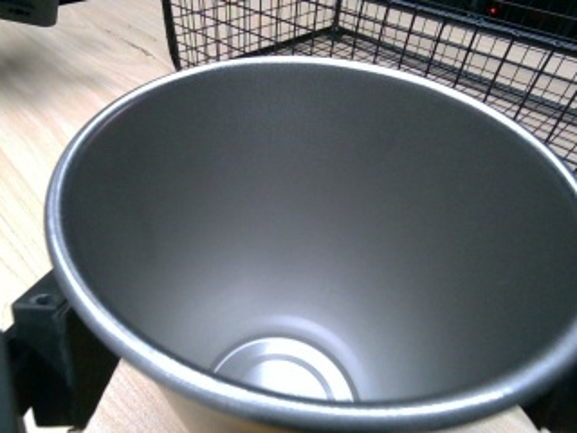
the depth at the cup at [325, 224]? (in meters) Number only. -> 0.119
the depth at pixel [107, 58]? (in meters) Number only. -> 0.354
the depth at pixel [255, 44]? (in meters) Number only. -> 0.397
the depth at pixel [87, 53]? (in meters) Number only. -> 0.360
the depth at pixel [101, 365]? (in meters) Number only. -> 0.074
